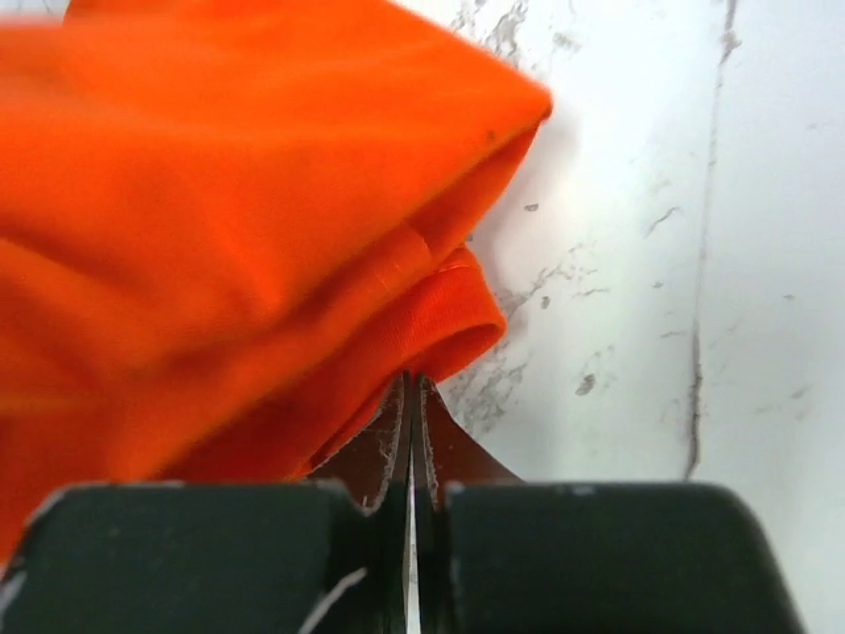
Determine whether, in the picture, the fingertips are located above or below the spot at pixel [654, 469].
The fingertips appear above the spot at pixel [654, 469] in the picture.
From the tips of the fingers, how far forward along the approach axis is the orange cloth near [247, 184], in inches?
1.4 inches along the approach axis.
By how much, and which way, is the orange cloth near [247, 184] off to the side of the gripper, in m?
Best guess: 0.044 meters to the left.
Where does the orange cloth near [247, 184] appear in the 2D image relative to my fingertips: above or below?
In the 2D image, the orange cloth near [247, 184] is above the fingertips.
